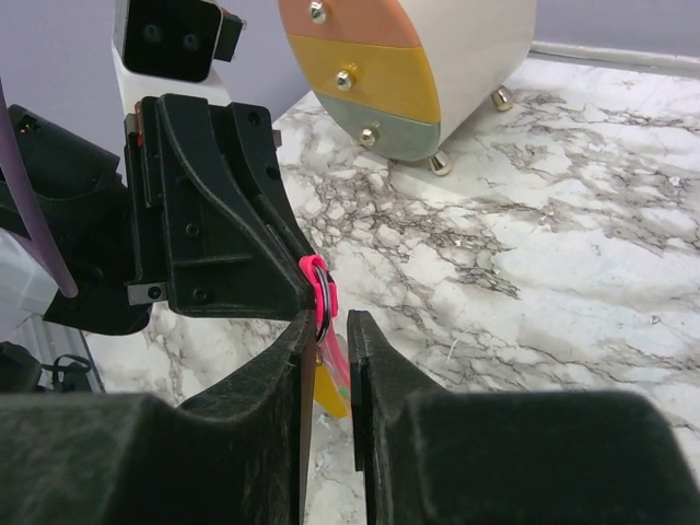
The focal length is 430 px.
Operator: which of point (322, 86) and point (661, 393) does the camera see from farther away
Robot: point (322, 86)
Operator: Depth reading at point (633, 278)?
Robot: around 35.9 centimeters
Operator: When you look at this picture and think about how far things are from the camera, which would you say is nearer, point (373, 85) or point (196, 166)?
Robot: point (196, 166)
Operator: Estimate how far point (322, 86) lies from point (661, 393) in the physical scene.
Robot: around 46.6 centimeters
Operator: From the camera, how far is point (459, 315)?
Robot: around 40.1 centimeters
